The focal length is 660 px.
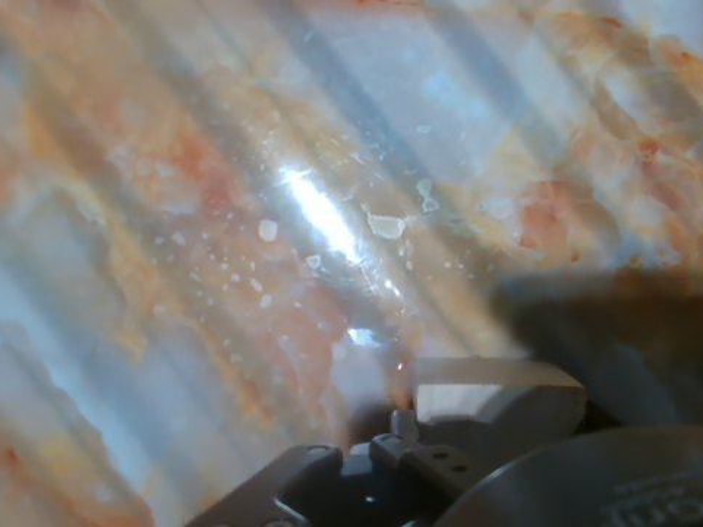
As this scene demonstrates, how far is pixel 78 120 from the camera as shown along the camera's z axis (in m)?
0.25

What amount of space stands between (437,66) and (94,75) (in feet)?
0.41

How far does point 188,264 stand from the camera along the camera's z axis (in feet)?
0.82

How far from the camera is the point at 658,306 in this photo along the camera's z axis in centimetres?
23.5

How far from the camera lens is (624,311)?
23.6 cm

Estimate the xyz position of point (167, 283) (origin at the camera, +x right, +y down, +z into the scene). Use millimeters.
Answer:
(-68, 7, 250)

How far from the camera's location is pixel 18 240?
0.835 feet

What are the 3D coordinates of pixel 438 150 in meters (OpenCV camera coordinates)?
(0.032, -0.041, 0.240)

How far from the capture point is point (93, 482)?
0.25m

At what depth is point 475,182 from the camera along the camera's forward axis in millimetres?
239

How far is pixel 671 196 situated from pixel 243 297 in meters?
0.16

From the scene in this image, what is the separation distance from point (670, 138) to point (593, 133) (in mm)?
27

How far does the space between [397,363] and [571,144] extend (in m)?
0.10

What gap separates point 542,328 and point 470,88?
0.09 m

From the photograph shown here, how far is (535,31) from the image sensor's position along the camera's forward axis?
23.7 centimetres

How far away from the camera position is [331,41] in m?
0.24

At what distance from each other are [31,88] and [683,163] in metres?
0.24

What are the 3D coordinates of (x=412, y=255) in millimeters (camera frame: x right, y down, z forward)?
(22, -3, 242)
